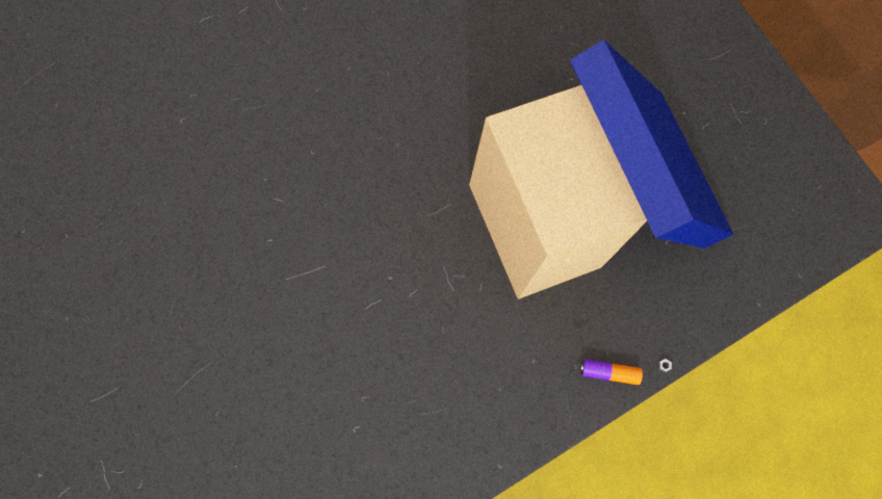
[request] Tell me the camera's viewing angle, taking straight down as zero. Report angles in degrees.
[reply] Approximately 16°
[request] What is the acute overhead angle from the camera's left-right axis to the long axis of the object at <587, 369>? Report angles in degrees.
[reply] Approximately 9°
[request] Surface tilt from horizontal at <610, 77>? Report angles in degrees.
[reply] Approximately 34°
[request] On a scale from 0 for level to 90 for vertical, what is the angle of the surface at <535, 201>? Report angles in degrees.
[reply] Approximately 0°
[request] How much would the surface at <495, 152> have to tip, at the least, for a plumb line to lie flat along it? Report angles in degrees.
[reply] Approximately 1°
